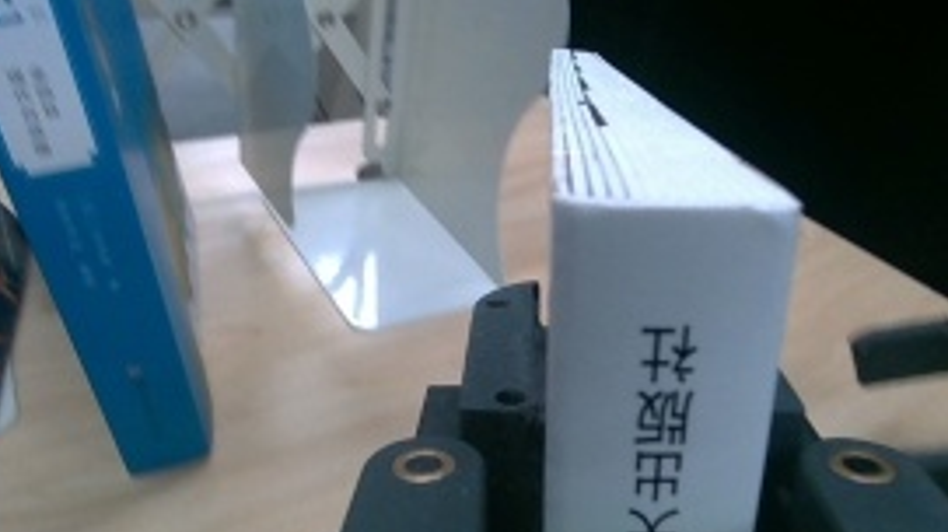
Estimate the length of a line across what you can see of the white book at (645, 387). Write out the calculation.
Real span ≈ 1.9 cm
Endpoints: (546, 386), (770, 389)
Span in the image = √((770 − 546)² + (389 − 386)²) = 224 px
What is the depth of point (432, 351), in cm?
35.2
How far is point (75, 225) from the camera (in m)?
0.203
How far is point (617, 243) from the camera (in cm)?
5.9
